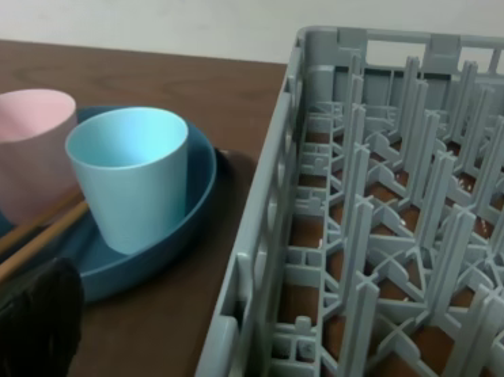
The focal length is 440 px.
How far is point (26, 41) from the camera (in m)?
0.662
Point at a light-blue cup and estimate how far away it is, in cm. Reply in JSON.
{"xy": [128, 144], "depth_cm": 31.4}
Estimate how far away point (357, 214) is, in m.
0.242
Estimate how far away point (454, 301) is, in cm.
27.8
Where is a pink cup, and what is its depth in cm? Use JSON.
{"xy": [16, 147], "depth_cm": 27.8}
